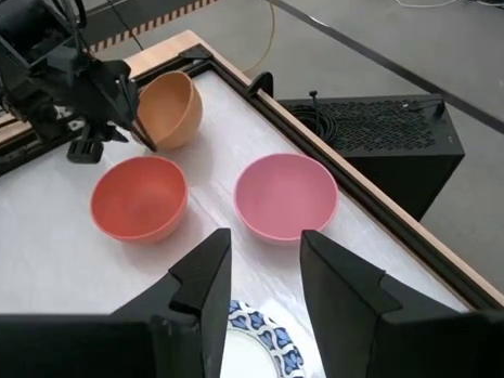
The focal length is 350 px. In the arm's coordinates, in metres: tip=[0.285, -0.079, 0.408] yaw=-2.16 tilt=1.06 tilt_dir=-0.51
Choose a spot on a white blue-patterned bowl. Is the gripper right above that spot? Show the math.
White blue-patterned bowl: at (249, 322)
Spot straight below the gripper: below the image
Error right in the image ~ -0.038 m
Error up in the image ~ 0.101 m
Image right, in the arm's axes = (cos(yaw), sin(yaw)) = (cos(-2.16), sin(-2.16)) = (-0.556, -0.831)
Image up, in the arm's axes = (-sin(yaw), cos(yaw)) = (0.831, -0.556)
Move = error right * image right + error up * image up = -0.038 * (-0.556, -0.831) + 0.101 * (0.831, -0.556) = (0.105, -0.025) m
Target = tip + move = (0.285, -0.079) + (0.105, -0.025) = (0.390, -0.104) m
Length of the move = sqrt(0.105**2 + (-0.025)**2) = 0.108 m
Lined up (within 0.02 m)? 0.108 >= 0.02, so no
